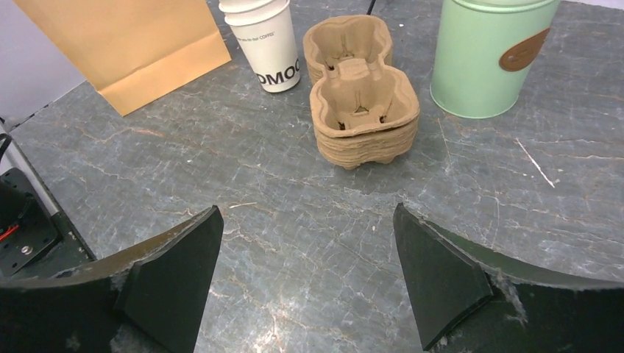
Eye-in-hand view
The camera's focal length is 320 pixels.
The outermost cup @ (260, 26) — left of the gripper or not? Write 1 for yes and 0 for no.
1
How far must the jaws travel forward to reach the level of the outermost cup @ (260, 26)?
31.7 centimetres
